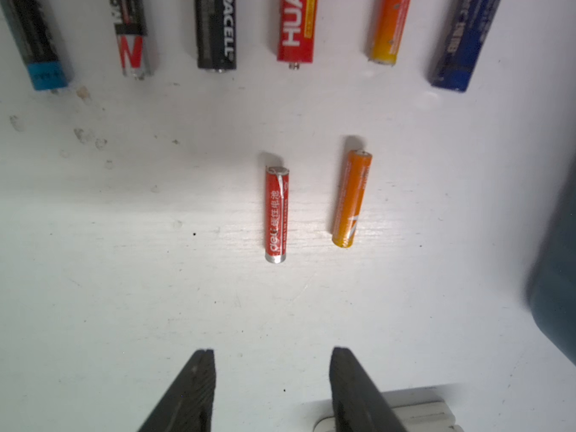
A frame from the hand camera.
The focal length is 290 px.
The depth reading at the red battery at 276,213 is 12.6 cm.
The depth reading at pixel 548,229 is 17.2 cm.
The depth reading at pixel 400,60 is 11.6 cm.
